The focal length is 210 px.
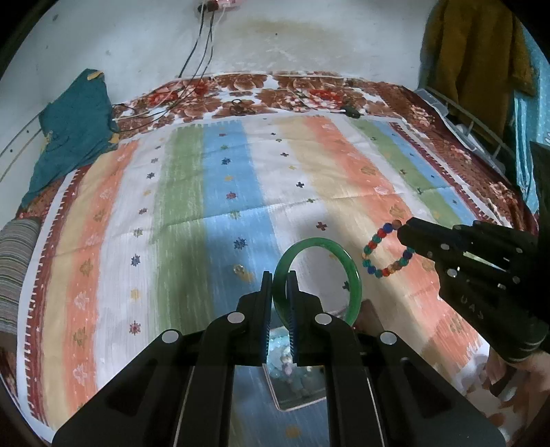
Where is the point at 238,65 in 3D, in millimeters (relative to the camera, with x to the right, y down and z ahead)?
(-176, -709, 718)

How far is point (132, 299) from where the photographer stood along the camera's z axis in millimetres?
258

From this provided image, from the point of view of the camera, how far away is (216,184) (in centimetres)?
42.4

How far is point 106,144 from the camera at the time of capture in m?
0.502

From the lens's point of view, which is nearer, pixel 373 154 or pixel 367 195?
pixel 367 195

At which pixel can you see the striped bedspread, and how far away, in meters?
[213, 192], 0.410 meters

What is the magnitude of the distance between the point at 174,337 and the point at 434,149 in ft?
3.230

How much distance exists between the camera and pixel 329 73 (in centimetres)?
82.2

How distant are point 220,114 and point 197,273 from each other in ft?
1.873

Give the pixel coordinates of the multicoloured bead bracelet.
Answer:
(373,247)

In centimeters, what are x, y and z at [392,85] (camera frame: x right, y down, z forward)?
(61.9, -77.2, 84.2)

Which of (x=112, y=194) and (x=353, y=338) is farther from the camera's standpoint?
(x=112, y=194)

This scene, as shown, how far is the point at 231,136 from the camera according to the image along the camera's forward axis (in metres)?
0.540

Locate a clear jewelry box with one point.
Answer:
(295, 385)

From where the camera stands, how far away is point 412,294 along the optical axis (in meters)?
0.297

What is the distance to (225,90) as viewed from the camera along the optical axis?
2.359ft

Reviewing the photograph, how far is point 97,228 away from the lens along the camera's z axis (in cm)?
32.7

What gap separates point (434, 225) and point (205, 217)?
0.347 meters

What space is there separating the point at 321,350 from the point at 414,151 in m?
0.793

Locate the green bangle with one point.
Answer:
[354, 275]

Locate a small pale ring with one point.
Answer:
[237, 269]

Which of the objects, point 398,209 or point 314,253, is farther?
point 398,209
